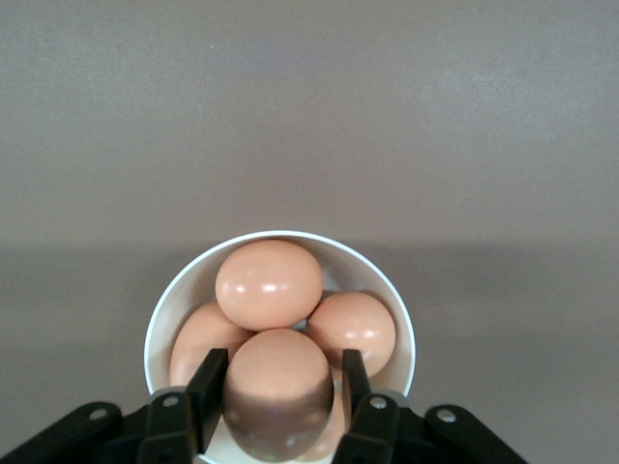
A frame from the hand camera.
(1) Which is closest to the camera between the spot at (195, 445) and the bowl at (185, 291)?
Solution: the spot at (195, 445)
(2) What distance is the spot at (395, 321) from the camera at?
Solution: 6.8 in
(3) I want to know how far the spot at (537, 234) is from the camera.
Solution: 8.1 in
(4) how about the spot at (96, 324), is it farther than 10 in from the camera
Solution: no
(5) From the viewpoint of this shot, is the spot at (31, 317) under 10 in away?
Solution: yes
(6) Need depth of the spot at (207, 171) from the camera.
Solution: 7.5 in
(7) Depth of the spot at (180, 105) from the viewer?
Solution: 7.2 in
